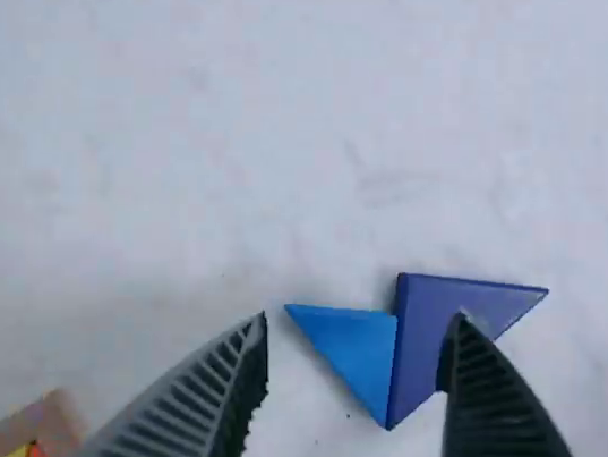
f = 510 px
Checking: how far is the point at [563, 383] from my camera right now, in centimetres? About 17.3cm.
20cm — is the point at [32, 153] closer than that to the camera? Yes.
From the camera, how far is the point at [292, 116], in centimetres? About 15.8cm.
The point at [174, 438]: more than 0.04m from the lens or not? Yes.
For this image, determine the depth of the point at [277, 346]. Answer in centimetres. About 16.0cm.
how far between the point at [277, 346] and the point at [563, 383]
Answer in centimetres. About 9.5cm.
